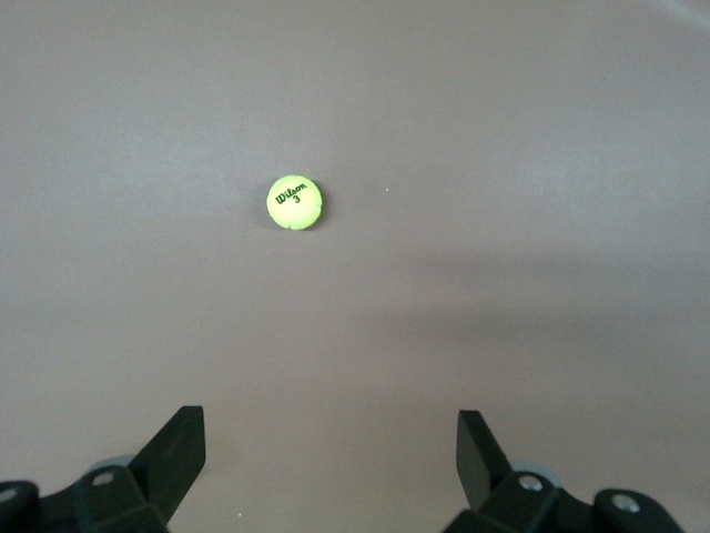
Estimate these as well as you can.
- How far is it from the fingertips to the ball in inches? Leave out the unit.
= 15.7
